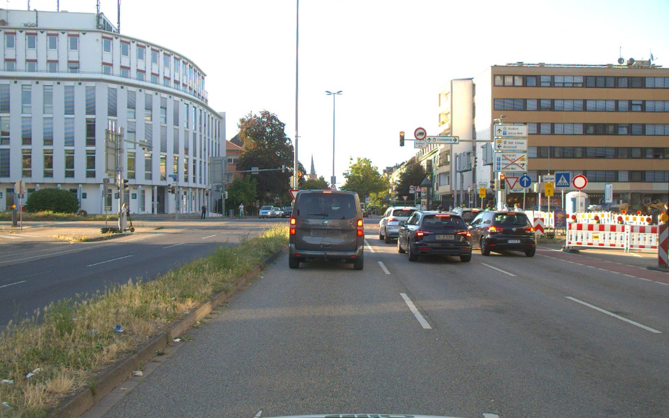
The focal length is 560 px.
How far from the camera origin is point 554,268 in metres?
15.0

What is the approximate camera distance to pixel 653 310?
8785 mm

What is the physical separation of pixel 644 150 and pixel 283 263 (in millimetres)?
69385

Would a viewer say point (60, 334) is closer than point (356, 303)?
Yes

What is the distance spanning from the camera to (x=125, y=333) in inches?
237

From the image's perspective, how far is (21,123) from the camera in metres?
66.3

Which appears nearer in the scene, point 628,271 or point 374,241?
point 628,271

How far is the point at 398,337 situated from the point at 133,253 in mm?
14560

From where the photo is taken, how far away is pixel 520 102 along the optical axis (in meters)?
70.2

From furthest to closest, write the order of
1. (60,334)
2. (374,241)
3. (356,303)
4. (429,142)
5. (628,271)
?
1. (429,142)
2. (374,241)
3. (628,271)
4. (356,303)
5. (60,334)

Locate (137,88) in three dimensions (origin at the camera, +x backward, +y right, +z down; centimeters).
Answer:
(-7036, -2531, -1390)

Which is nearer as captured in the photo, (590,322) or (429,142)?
(590,322)

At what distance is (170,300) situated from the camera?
25.6 ft

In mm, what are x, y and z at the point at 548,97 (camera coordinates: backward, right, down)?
(-70274, 26008, -12937)

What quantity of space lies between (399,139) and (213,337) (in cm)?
2731

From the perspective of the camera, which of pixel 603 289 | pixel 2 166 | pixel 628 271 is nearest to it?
pixel 603 289

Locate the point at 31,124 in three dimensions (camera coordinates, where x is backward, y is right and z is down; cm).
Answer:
(-6647, -3650, -916)

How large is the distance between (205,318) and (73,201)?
63774 millimetres

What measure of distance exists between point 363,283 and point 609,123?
69.0 m

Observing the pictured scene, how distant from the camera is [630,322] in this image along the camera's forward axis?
305 inches

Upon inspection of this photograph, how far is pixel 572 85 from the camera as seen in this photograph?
70.7 m

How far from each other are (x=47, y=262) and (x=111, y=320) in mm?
11532

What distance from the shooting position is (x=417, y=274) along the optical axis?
1330cm
